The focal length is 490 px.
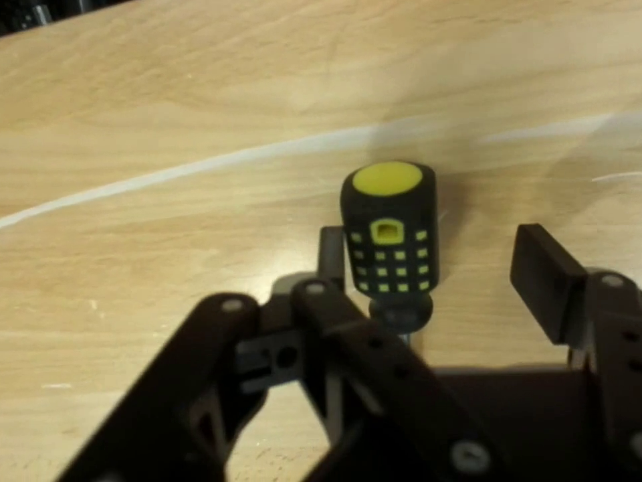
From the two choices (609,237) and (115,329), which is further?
(115,329)

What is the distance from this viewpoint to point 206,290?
21.8 cm

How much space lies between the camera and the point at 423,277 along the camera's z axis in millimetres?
154

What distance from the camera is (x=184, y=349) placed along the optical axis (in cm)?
10.0

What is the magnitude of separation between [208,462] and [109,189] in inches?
6.14

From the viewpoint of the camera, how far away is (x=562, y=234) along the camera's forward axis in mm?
172

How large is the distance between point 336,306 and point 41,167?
0.16 meters

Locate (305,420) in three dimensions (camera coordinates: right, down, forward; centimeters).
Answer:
(-0.7, 8.8, 24.3)

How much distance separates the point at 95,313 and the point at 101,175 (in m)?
0.07

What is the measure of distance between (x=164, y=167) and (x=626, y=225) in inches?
6.76

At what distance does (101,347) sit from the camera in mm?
247

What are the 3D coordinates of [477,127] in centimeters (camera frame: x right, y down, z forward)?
(5.3, -3.8, 16.2)

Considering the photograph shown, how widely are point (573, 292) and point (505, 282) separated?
0.06 metres

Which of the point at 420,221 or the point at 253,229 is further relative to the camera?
the point at 253,229

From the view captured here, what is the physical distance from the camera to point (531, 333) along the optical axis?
0.19 meters

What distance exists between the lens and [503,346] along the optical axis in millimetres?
198

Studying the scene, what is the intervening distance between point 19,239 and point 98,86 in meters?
0.09

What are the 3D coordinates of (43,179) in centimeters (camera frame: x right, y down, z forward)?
(-11.2, -2.5, 21.0)

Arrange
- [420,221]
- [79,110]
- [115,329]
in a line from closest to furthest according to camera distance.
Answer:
[420,221] < [79,110] < [115,329]

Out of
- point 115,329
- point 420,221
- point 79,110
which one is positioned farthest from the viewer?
point 115,329

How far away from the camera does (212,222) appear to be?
0.20 metres

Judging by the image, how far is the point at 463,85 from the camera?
157mm
